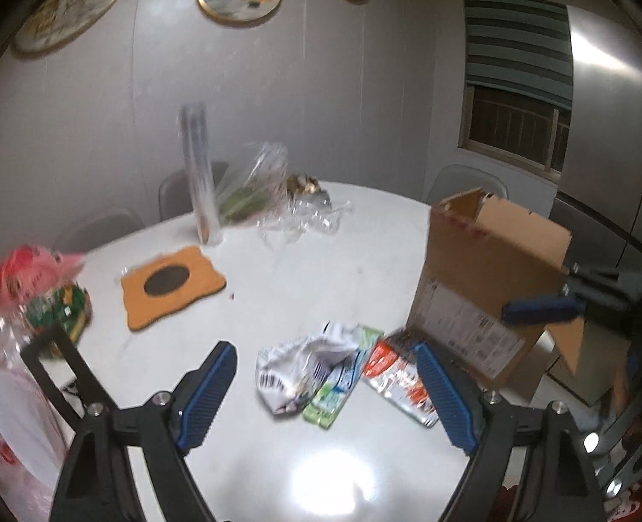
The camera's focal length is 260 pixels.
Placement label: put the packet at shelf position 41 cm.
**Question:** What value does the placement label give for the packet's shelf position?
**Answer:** 41 cm

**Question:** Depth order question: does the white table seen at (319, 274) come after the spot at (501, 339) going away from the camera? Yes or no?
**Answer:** Yes.

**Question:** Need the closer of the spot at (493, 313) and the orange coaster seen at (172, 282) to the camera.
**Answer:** spot at (493, 313)

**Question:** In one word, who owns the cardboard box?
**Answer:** Unknown

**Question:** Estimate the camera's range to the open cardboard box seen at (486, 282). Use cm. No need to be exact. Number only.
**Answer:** 21

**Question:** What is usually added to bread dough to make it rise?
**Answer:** Yeast

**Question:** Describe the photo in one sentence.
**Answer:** A robot or hand-held gripper with dark blue pads reaches over a round white table scattered with packets, plastic wrapping and an open box.

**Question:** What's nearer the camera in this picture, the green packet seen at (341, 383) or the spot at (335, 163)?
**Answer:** green packet seen at (341, 383)

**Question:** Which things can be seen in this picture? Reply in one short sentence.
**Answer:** There is a white table with a cardboard box, some packets, an orange mat, a clear tube and plastic bags.

